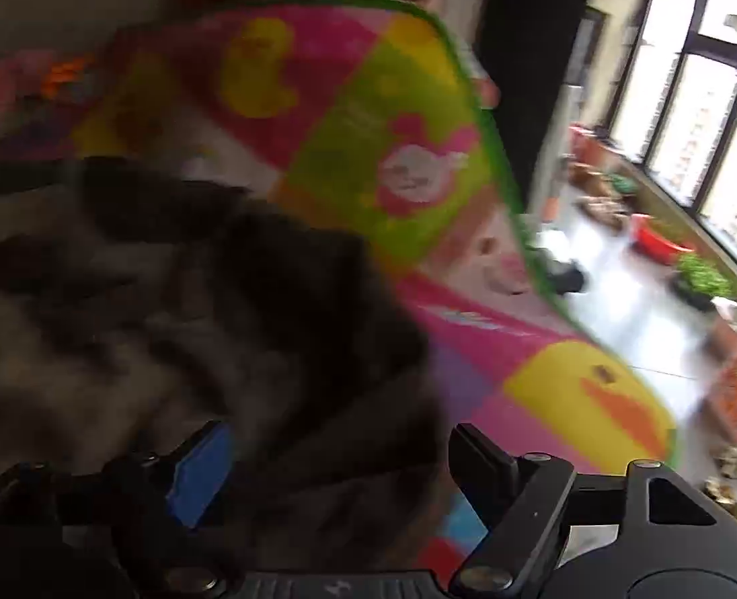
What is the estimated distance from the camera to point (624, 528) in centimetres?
6.6

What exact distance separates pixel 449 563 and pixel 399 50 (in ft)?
1.54

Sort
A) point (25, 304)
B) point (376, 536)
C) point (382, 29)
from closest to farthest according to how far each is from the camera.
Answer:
1. point (376, 536)
2. point (25, 304)
3. point (382, 29)

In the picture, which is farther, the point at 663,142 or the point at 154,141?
the point at 663,142

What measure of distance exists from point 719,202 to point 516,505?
9.061 ft

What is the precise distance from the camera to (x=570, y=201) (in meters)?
2.41

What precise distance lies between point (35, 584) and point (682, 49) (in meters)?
3.39

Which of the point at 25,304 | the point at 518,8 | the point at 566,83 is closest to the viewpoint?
the point at 25,304

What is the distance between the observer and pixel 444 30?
464mm

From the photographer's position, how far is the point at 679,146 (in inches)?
95.99

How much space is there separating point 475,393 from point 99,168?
32.9cm

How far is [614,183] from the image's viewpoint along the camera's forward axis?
2.69m

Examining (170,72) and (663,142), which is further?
(663,142)

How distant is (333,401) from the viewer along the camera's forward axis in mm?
240

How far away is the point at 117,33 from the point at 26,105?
0.879ft

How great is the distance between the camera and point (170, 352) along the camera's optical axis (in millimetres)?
237

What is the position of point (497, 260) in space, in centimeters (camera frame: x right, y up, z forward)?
(14.9, 4.5, 56.1)

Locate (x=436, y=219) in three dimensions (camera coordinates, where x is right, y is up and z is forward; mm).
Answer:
(78, 92, 568)

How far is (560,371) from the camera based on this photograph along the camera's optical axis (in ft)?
1.14

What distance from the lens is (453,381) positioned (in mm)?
309

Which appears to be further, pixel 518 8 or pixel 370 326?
pixel 518 8

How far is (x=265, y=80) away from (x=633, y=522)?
0.56m

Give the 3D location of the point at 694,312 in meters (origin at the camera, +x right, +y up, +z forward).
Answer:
(1.340, -0.041, 1.741)
